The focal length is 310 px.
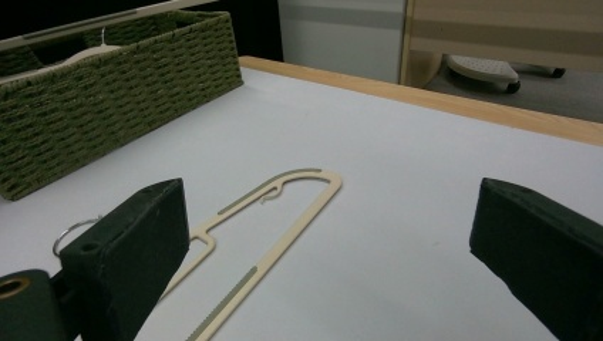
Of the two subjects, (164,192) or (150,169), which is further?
(150,169)

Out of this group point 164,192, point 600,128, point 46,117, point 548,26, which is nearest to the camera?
point 164,192

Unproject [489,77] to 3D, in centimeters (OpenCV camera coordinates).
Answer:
(99.0, -48.7, 160.7)

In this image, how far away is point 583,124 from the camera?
15.64 inches

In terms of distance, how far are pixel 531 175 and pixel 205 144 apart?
380mm

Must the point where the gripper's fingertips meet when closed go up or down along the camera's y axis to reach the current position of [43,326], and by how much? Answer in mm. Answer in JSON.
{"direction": "down", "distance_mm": 16}

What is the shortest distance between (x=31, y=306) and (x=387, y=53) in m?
1.59

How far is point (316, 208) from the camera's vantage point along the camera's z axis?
30.2cm

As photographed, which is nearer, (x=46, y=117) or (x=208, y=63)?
(x=46, y=117)

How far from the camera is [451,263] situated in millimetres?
242

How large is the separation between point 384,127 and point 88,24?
1.816 feet

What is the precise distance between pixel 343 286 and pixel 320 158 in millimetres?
166

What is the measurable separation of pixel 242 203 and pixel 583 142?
1.233 ft

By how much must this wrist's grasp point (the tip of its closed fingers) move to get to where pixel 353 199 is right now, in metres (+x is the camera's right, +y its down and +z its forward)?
(0.043, 0.023, 0.195)

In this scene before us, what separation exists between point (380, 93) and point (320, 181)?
0.26 meters

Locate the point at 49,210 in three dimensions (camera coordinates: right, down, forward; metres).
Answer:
(-0.282, 0.046, 0.343)

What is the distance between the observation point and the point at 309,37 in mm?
1630

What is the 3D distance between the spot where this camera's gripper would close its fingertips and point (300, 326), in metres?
0.15

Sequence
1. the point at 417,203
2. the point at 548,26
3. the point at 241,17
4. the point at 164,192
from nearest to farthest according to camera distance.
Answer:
1. the point at 164,192
2. the point at 417,203
3. the point at 548,26
4. the point at 241,17

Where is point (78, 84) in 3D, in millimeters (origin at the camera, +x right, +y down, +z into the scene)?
(-269, -104, 371)

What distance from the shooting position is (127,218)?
0.07m

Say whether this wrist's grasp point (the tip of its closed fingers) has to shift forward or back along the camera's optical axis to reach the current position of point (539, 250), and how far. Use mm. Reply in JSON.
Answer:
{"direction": "back", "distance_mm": 41}

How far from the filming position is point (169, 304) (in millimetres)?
239

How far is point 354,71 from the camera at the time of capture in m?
1.60

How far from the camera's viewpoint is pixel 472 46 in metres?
1.26

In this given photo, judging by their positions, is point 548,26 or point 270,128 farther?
point 548,26

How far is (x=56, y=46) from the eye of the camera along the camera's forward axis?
0.54 metres
